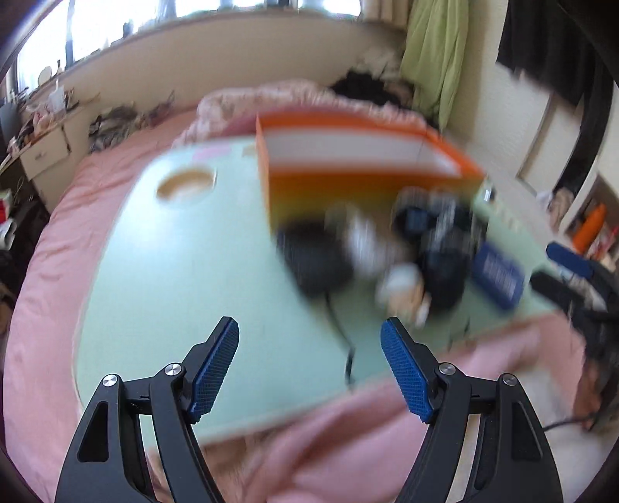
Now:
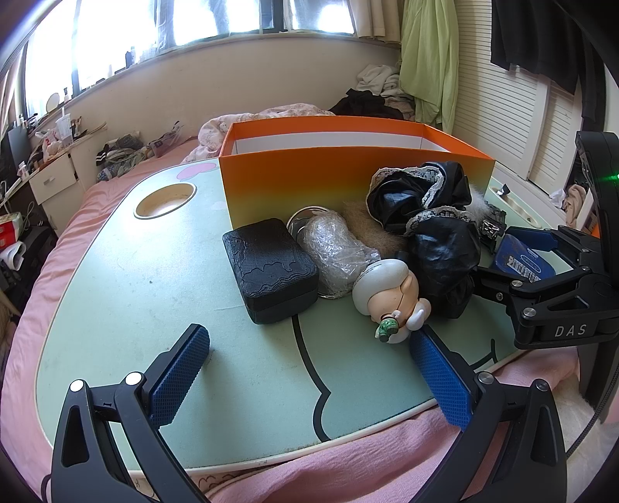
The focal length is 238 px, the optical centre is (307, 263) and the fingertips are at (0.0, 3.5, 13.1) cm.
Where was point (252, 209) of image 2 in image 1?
[288, 210]
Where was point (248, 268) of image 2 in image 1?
[303, 266]
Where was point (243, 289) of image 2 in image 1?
[299, 282]
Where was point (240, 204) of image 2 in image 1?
[279, 205]
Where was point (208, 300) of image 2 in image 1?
[254, 285]
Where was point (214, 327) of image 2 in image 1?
[264, 309]
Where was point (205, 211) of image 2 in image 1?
[232, 199]
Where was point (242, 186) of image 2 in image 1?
[283, 191]
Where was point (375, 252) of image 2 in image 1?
[390, 254]
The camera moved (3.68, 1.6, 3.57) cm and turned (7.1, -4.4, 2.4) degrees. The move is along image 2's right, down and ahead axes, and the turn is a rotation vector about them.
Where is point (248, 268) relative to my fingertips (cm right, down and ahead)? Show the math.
Same point in image 1: (303, 266)
Lens distortion: small
Without the rotation = (303, 266) rotated by (-7.1, 4.4, -2.4) degrees = (322, 296)
Shift in x = 322 - 248 = 74 px
Pixels from centre = 322 - 307 = 15 px
Depth = (focal length * move right - pixels from centre * move ahead) / shift = (238 * 3.68 - 15 * 3.57) / 74 = (875.84 - 53.55) / 74 = 822.29 / 74 = 11.1 cm
Right of the camera = (x - centre x) * depth / focal length = (248 - 307) * 11.1 / 238 = -2.8 cm
Down from the camera = (y - centre y) * depth / focal length = (268 - 263) * 11.1 / 238 = 0.2 cm
Offset = (right, down, depth) - fingertips = (-2.8, 0.2, 11.1) - (0.0, 3.5, 13.1) = (-2.8, -3.3, -2.0) cm
Is that point where the fingertips would close? no
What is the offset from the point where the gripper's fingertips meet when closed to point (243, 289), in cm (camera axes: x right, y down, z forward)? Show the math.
Same point in image 1: (299, 282)
Lens distortion: small
Without the rotation = (299, 282) rotated by (-7.1, 4.4, -2.4) degrees = (319, 312)
Shift in x = 319 - 243 = 76 px
Pixels from centre = 319 - 307 = 12 px
Depth = (focal length * move right - pixels from centre * move ahead) / shift = (238 * 3.68 - 12 * 3.57) / 76 = (875.84 - 42.84) / 76 = 833 / 76 = 11.0 cm
Right of the camera = (x - centre x) * depth / focal length = (243 - 307) * 11.0 / 238 = -3.0 cm
Down from the camera = (y - centre y) * depth / focal length = (289 - 263) * 11.0 / 238 = 1.2 cm
Offset = (right, down, depth) - fingertips = (-3.0, 1.2, 11.0) - (0.0, 3.5, 13.1) = (-3.0, -2.3, -2.1) cm
Is that point where the fingertips would close? no
